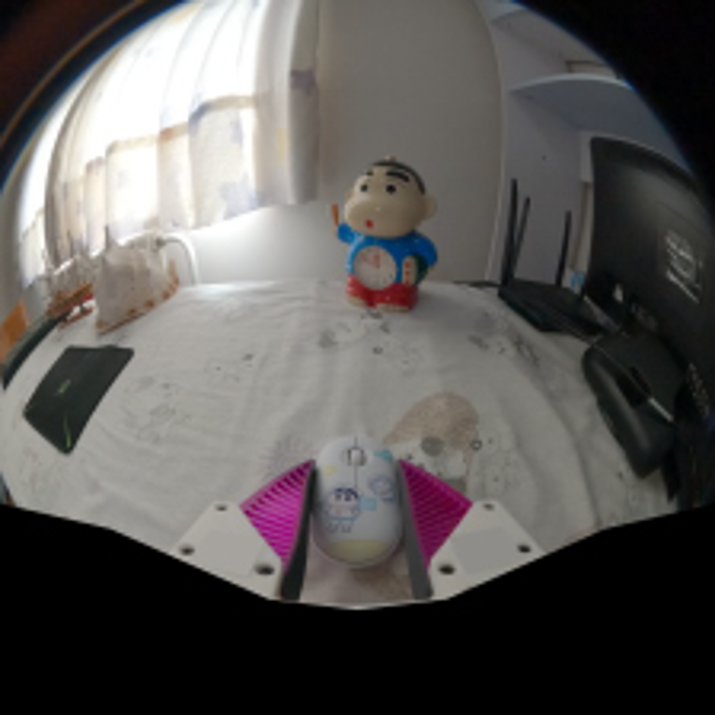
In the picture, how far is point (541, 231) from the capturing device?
0.582 meters

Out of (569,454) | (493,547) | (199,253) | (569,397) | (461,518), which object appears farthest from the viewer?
(199,253)

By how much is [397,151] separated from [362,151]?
0.280 feet

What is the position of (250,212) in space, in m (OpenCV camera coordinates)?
(-0.264, -0.354, 0.584)

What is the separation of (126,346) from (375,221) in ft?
1.368

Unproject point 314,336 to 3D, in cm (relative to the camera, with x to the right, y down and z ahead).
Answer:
(-5.5, -2.5, 35.1)

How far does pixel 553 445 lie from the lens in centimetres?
21.8

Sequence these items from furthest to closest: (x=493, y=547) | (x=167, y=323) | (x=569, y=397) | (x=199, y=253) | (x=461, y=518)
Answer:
1. (x=199, y=253)
2. (x=167, y=323)
3. (x=569, y=397)
4. (x=461, y=518)
5. (x=493, y=547)

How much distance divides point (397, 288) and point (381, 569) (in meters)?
0.348

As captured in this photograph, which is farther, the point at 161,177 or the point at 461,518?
the point at 161,177

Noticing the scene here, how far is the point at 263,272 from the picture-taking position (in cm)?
72.8

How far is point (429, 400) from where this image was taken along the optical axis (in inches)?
10.57

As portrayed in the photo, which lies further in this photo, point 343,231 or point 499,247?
point 499,247

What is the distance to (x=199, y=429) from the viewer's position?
0.225m

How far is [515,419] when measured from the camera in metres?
0.247

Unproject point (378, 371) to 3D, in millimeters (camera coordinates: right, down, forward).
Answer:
(22, 17, 300)

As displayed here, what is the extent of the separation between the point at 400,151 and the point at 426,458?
66.6 cm

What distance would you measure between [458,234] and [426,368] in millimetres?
513

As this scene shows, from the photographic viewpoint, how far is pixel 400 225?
329 mm

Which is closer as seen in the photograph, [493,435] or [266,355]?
[493,435]

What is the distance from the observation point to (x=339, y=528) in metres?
0.110

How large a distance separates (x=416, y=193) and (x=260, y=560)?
390mm

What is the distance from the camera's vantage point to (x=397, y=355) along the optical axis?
32.5 cm
